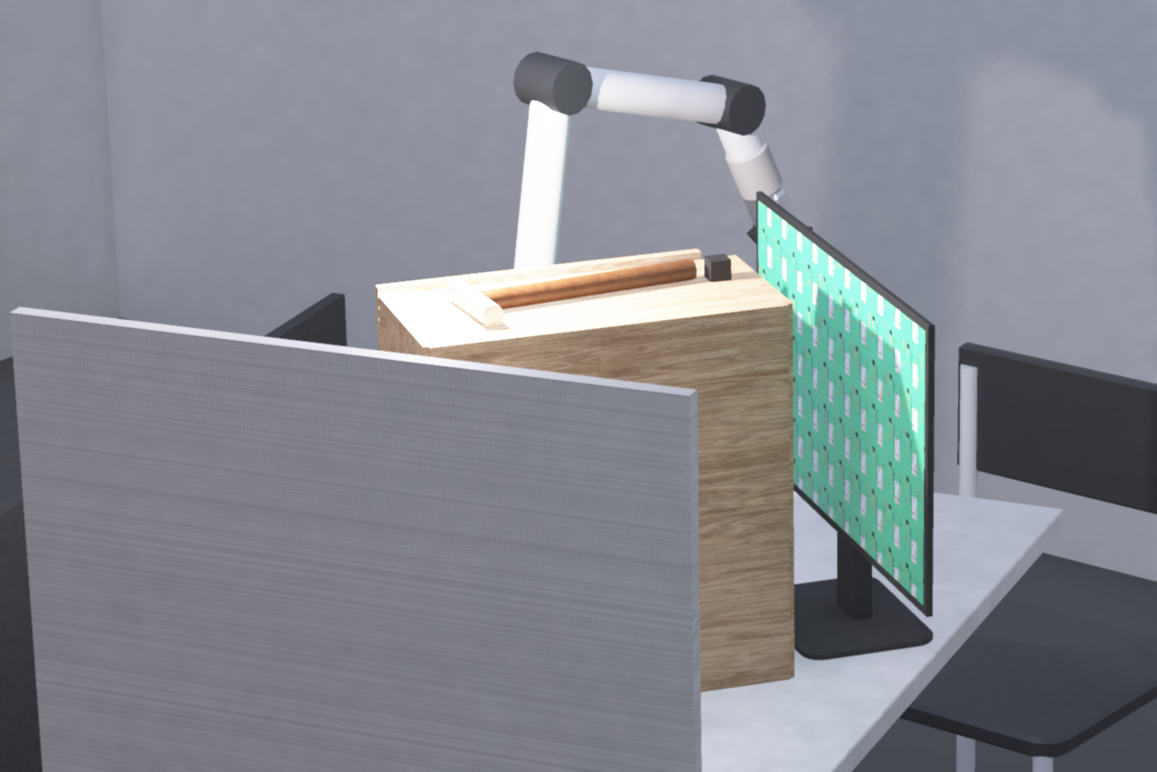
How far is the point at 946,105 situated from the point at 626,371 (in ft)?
9.465

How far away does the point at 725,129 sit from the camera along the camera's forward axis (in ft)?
17.401

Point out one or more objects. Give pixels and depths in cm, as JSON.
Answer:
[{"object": "monitor", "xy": [857, 440], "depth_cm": 477.1}, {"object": "hammer", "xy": [563, 288], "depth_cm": 461.6}]

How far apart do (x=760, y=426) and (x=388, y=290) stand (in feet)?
1.558

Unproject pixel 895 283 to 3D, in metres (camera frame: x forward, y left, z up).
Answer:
(7.523, -0.593, 0.192)

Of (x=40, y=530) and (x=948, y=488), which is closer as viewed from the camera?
(x=40, y=530)

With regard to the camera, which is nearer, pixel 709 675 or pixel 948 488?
pixel 709 675

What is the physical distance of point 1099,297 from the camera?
7238 mm

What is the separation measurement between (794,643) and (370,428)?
2.992ft

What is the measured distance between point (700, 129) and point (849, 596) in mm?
2927

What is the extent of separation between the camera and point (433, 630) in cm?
414.3

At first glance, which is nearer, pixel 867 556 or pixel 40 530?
pixel 40 530

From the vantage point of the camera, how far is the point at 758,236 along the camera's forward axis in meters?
5.028

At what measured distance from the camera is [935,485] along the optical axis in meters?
7.593

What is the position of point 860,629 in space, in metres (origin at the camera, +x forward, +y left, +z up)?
(4.864, -0.340, -0.295)

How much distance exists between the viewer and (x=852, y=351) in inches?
187.00

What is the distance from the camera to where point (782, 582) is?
470.7cm

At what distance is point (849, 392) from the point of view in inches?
188.14
